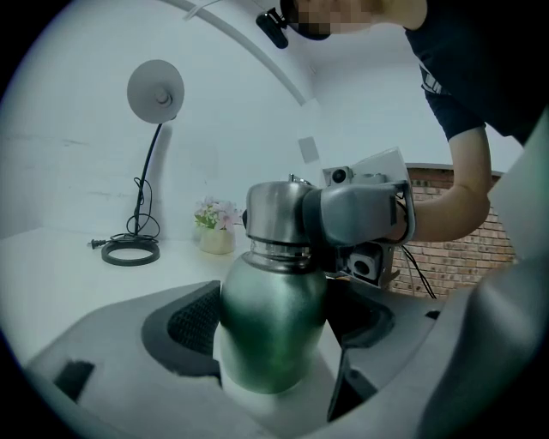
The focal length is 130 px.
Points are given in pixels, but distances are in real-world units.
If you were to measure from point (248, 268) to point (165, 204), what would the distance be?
49.7 centimetres

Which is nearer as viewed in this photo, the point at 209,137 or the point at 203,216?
the point at 203,216

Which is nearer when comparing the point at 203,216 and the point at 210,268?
the point at 210,268

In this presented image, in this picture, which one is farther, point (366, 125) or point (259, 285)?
point (366, 125)

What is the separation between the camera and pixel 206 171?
493mm

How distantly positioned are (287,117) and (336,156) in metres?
0.506

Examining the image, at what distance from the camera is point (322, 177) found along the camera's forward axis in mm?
1041

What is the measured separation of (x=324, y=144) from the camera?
101.1 cm

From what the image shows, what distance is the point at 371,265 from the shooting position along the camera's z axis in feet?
0.343

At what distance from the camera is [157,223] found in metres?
0.367

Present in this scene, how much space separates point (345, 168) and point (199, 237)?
0.543m

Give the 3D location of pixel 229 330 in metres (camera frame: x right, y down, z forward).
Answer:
(-0.035, 0.084, 0.077)

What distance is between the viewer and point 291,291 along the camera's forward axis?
7.1 cm

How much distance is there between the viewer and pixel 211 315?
0.245 feet

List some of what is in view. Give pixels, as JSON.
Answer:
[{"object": "bottle", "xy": [269, 348]}]

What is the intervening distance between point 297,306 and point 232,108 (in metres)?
0.825

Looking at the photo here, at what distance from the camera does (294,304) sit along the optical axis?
69mm

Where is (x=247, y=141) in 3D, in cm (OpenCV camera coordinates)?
(-15.0, -42.4, 63.0)
